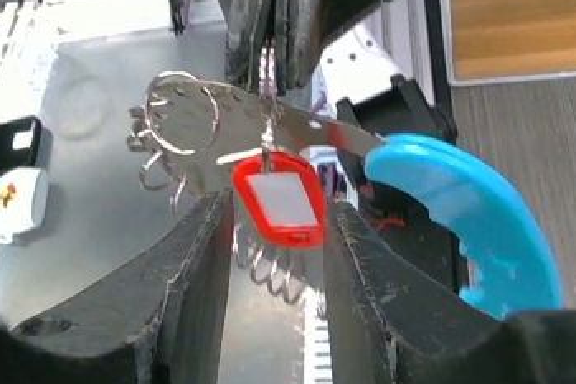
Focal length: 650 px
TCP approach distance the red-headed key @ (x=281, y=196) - 0.9 cm
